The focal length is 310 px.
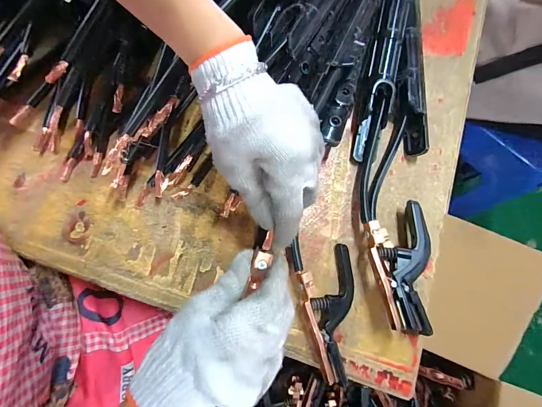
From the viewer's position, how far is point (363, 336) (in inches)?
12.09

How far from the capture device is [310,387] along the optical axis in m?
0.436

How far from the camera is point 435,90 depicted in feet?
1.203

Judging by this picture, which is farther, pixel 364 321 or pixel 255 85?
pixel 364 321

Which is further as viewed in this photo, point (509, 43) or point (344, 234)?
point (509, 43)

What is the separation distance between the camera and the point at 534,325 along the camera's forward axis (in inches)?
42.73

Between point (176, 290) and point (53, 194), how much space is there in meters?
0.164

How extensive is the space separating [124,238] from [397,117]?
0.320 m

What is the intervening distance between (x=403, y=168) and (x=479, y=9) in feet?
0.776

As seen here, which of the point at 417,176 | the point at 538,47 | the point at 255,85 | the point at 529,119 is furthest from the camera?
the point at 529,119

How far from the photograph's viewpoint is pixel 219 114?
0.206m

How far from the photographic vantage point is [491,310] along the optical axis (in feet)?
1.325

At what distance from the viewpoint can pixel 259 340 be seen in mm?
228

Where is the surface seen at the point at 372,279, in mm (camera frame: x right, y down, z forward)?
(99, 74, 315)

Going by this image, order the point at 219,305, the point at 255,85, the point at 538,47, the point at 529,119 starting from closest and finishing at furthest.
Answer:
the point at 255,85 → the point at 219,305 → the point at 538,47 → the point at 529,119

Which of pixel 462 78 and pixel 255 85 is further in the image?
pixel 462 78

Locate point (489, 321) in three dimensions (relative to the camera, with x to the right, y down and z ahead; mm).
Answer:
(268, 144, 405)

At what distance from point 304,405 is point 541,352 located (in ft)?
3.465

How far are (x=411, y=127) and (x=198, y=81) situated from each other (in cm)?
24.8

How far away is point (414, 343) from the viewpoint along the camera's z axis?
12.15 inches

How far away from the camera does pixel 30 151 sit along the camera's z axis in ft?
1.050

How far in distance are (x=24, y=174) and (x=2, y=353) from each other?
0.184 m

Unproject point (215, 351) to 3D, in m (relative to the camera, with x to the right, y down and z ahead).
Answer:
(-0.038, 0.100, 0.216)
